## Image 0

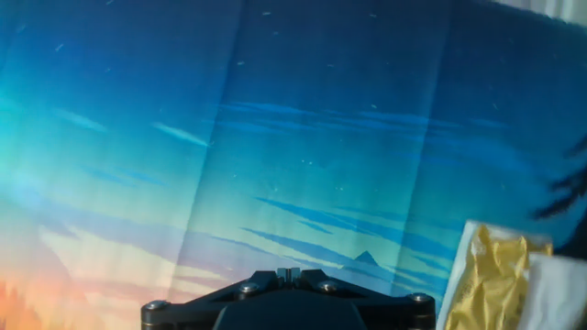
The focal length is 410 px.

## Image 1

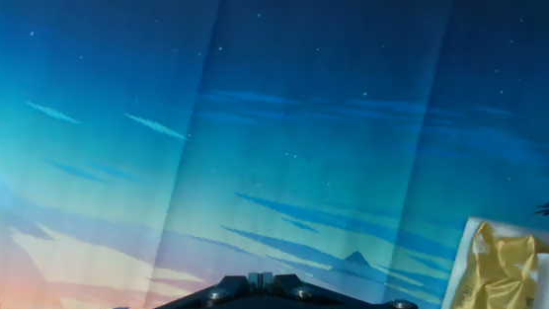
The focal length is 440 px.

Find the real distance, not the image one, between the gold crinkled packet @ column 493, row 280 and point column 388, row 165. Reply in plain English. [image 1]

About 0.14 m apart.

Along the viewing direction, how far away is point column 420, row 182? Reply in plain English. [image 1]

Its depth is about 0.45 m.

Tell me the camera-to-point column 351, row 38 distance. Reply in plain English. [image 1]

0.44 m or so.

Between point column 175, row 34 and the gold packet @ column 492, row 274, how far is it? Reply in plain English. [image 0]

About 0.39 m, straight-line.

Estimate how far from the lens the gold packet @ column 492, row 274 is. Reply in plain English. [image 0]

That's 0.40 m.

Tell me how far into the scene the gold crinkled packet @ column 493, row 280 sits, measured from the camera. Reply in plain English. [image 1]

Roughly 0.40 m.

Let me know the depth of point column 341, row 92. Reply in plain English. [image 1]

Approximately 0.44 m.

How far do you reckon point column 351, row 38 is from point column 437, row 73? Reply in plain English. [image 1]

0.09 m or so.

